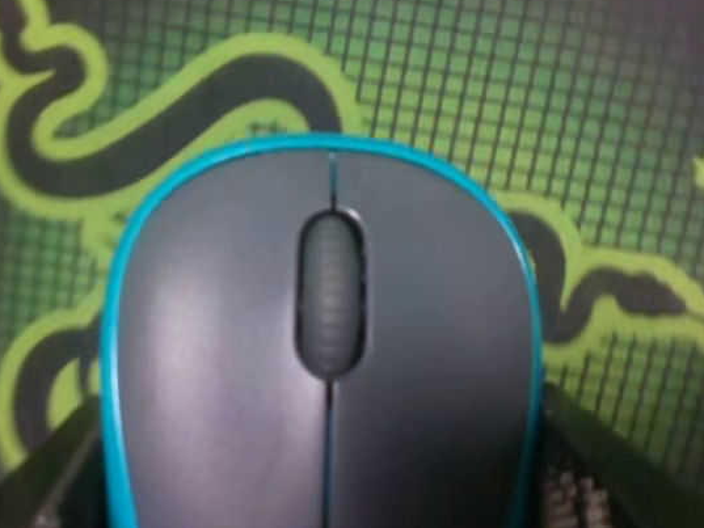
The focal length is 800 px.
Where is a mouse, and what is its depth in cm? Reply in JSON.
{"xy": [321, 339], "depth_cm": 9.9}
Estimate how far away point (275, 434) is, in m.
0.098
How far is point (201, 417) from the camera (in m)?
0.098
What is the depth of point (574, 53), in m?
0.137
